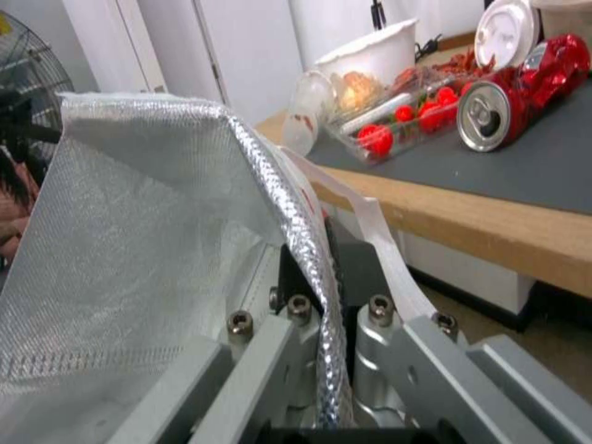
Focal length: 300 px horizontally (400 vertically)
pixel column 429, row 24 camera range (m): 0.870
pixel column 384, row 52 camera range (m): 0.562
pixel column 552, row 183 camera range (m): 0.226
pixel column 243, row 71 camera range (m): 1.254
pixel column 140, row 127 camera range (m): 0.139
pixel column 278, row 336 camera range (m): 0.080
